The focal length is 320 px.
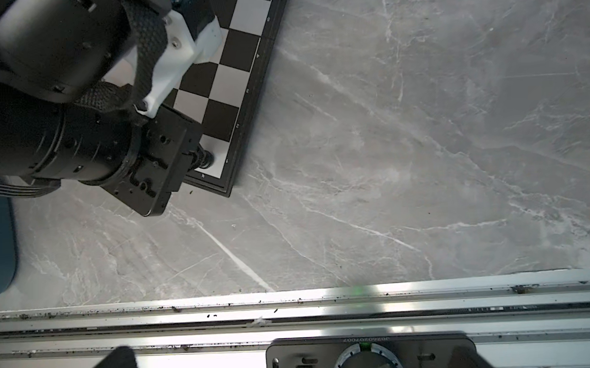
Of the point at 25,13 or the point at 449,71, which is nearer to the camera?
the point at 25,13

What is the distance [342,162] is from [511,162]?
0.160 m

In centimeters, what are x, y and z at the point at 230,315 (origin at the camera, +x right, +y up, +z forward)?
(-7.0, -13.2, 34.5)

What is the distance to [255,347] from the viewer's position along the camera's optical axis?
1.115 ft

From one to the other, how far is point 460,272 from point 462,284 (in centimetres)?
1.1

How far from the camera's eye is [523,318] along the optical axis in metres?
0.303

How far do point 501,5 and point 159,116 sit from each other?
0.337m

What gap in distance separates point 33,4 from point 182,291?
0.299 m

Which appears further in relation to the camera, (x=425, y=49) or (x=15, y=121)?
(x=425, y=49)

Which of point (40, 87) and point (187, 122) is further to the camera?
point (187, 122)

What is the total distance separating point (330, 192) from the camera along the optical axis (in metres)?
0.332

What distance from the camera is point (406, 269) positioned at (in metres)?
0.318

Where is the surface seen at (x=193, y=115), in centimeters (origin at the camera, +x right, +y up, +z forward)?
(-10.7, 6.7, 33.5)

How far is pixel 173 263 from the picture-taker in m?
0.353

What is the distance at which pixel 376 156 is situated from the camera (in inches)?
12.87

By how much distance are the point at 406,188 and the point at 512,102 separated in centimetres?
12.6

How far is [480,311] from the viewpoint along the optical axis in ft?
1.017

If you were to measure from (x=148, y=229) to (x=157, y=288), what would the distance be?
0.203ft

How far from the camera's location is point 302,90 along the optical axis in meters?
0.341

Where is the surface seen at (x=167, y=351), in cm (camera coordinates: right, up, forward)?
(-14.1, -17.3, 35.4)

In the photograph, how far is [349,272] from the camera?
32.6 cm

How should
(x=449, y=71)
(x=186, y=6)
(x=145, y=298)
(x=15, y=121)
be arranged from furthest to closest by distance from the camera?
1. (x=145, y=298)
2. (x=449, y=71)
3. (x=186, y=6)
4. (x=15, y=121)

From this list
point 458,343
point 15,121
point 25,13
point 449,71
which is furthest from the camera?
point 449,71
